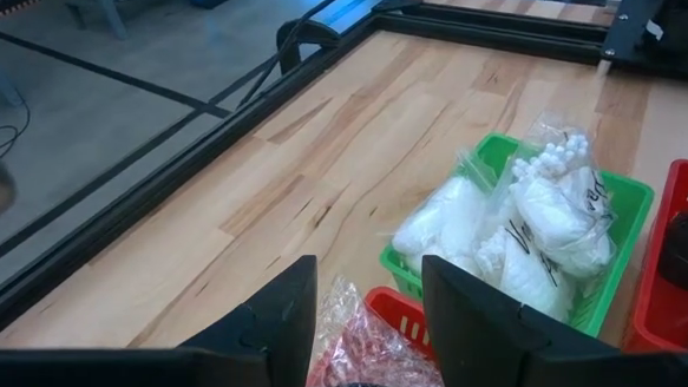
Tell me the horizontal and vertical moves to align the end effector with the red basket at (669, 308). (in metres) right by 0.198 / down by 0.088
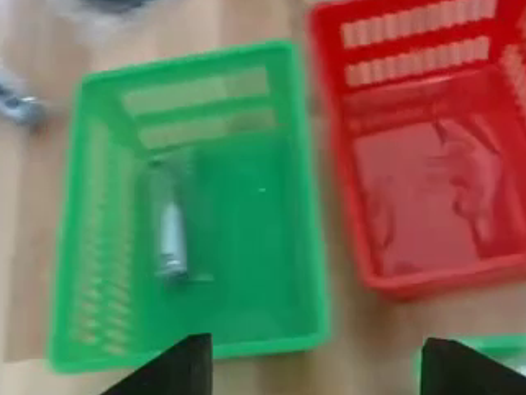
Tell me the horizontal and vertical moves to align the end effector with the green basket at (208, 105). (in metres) left by 0.041 / up by 0.035
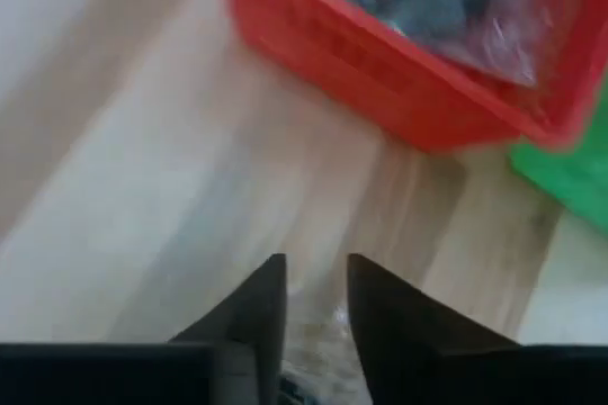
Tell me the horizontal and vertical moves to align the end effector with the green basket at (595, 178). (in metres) right by 0.098 / up by 0.021
